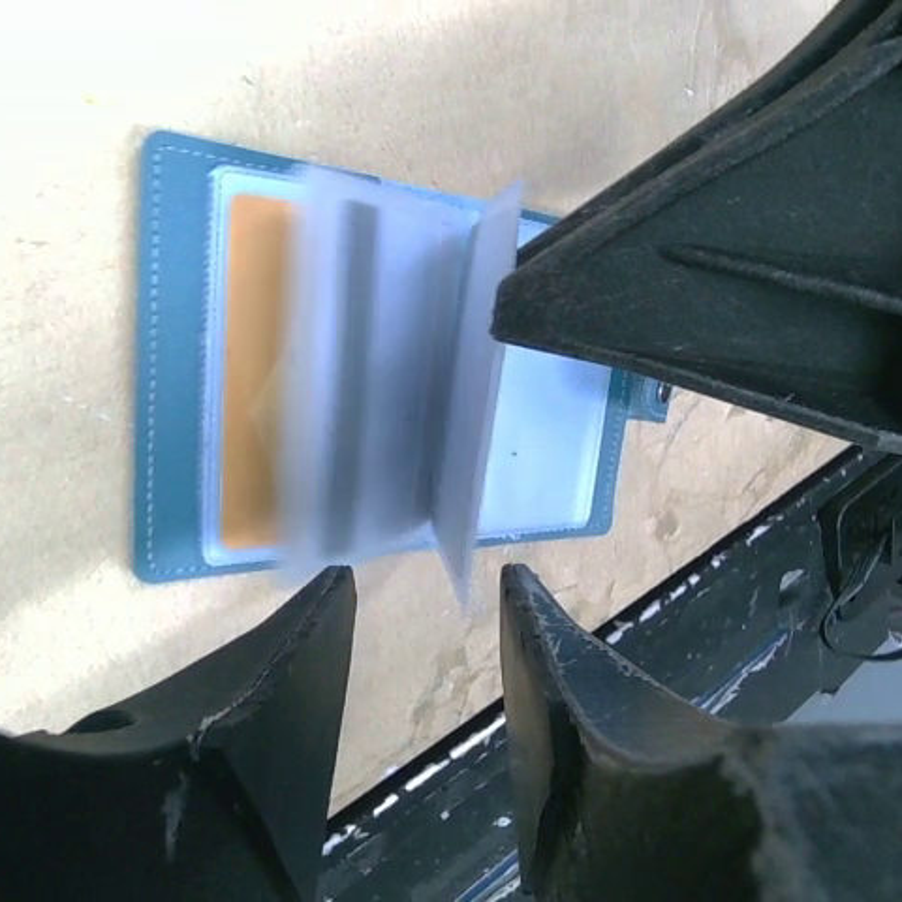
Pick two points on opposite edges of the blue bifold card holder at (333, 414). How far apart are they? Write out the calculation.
Real span ≈ 10.2 cm
Opposite edges: (395, 549), (408, 186)
Span in the image = √((408 − 395)² + (549 − 186)²) = 363 px
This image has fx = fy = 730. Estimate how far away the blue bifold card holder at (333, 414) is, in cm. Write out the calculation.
Distance from the camera = focal length × real span / span in the image = 730 × 10.2 / 363 = 20.5 cm
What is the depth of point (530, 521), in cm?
24.8
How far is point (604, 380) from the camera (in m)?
0.252
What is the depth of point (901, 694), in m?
0.447
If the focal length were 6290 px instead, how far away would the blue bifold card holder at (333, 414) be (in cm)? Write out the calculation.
Distance from the camera = focal length × real span / span in the image = 6290 × 10.2 / 363 = 176.7 cm
